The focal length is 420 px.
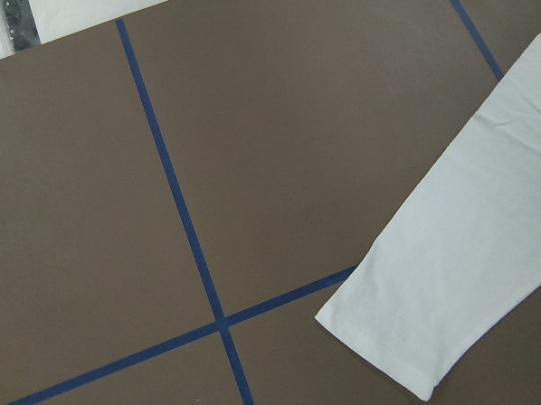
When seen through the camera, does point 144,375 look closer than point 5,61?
Yes

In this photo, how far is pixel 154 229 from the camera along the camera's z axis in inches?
18.14

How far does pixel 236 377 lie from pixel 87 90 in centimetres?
37.2

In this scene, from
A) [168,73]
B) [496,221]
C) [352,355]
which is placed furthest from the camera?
[168,73]

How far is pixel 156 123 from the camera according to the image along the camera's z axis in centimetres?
49.3

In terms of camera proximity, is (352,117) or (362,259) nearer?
(362,259)

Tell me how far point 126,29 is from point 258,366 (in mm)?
431

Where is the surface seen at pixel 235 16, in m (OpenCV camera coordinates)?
(-0.044, -0.233, 0.527)

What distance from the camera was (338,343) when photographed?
1.388 ft

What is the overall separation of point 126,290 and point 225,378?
0.451 ft

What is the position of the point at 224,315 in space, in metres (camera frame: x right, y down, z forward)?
(-0.047, 0.117, 0.434)

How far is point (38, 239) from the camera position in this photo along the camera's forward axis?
46.3 cm

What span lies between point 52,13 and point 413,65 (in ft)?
1.785

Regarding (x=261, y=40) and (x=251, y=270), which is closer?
(x=251, y=270)

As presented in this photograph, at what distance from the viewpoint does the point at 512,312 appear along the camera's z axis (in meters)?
0.422

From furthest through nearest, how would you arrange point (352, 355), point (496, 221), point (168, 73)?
point (168, 73), point (496, 221), point (352, 355)

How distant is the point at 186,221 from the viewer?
1.515ft

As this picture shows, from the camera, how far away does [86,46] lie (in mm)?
524

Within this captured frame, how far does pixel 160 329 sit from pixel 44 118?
0.285m

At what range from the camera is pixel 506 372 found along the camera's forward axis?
0.408 meters

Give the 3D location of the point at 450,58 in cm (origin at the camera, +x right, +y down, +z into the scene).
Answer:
(21.6, -17.2, 50.0)

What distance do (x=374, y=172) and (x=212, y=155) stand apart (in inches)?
7.21

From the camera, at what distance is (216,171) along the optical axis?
0.475m
